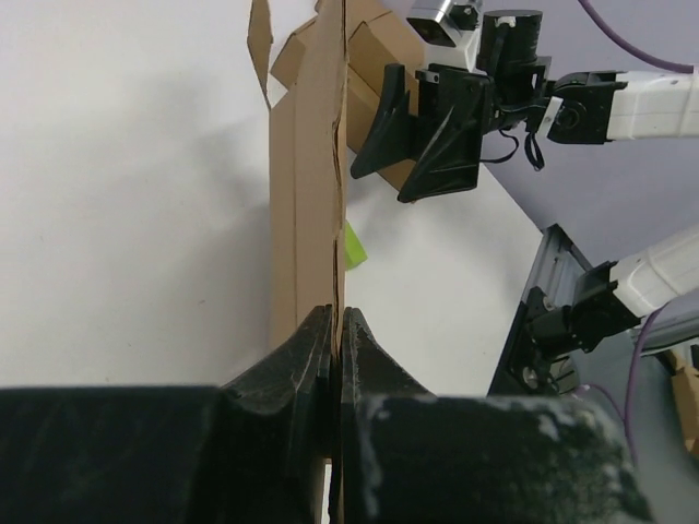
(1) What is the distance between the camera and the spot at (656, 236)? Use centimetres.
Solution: 74.7 cm
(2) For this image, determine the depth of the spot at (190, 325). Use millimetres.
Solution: 345 mm
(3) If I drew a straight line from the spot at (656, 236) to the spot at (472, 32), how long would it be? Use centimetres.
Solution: 58.7 cm
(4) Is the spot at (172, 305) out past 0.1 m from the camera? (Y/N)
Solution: Y
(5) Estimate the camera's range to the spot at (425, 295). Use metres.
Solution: 0.530 m
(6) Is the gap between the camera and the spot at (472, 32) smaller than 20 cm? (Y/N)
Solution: N
